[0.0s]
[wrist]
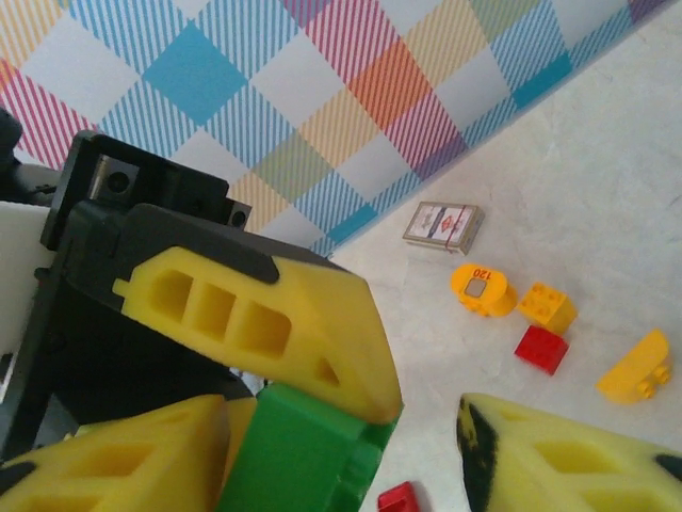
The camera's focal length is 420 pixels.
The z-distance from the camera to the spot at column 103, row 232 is 3.9 in.
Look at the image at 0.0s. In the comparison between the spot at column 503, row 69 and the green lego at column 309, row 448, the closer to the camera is the green lego at column 309, row 448.
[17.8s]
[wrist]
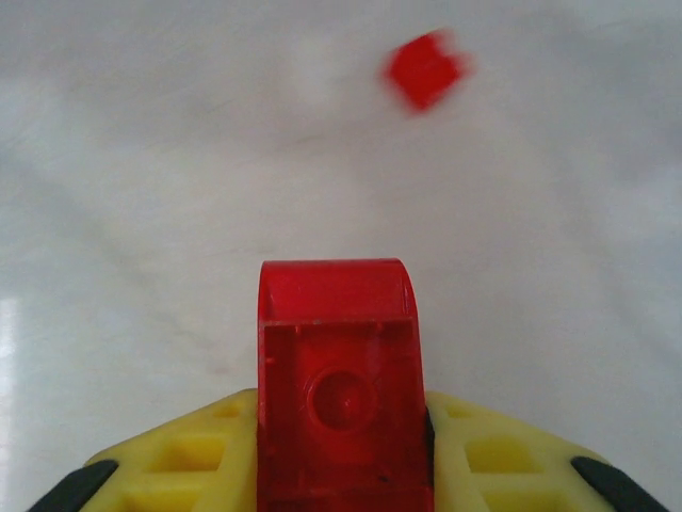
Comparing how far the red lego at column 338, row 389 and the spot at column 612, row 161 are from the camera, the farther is the spot at column 612, row 161.
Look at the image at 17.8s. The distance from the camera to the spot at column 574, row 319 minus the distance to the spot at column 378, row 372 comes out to 5.5 in.
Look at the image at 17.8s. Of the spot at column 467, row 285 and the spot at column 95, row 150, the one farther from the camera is the spot at column 467, row 285.
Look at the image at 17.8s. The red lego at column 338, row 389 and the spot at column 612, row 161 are 10.5 in apart.
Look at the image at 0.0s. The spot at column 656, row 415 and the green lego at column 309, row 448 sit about 13.7 in from each other.
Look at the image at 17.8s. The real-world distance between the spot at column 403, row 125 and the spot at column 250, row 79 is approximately 3.2 in.
